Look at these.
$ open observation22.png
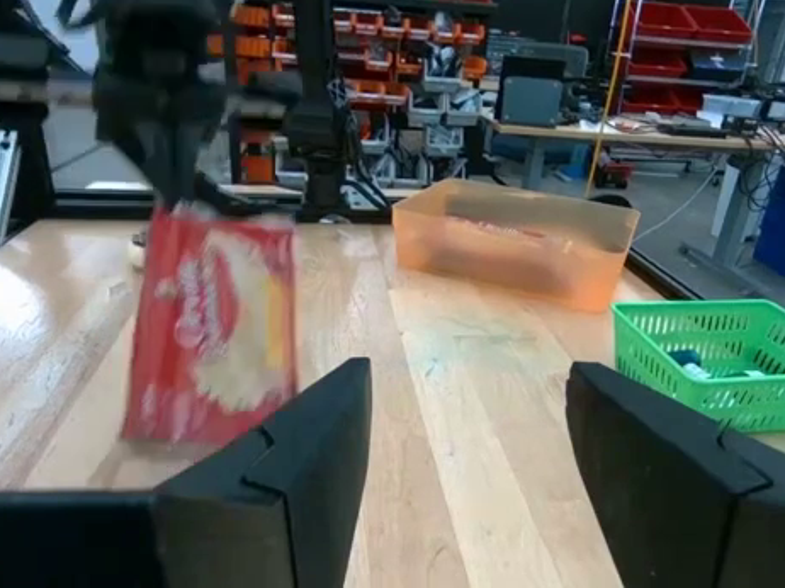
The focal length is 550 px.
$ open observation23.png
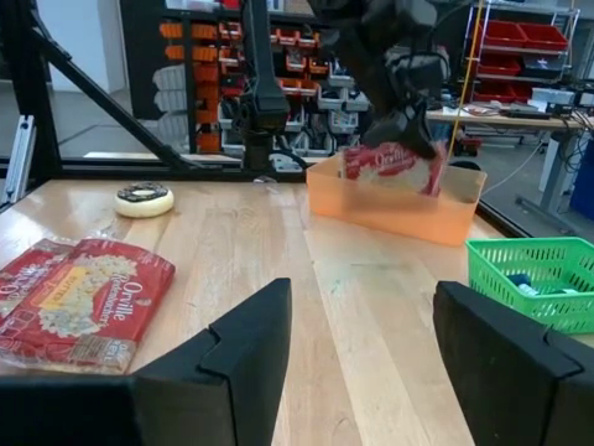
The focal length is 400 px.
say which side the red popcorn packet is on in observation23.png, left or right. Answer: Left.
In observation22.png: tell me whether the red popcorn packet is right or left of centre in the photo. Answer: Left.
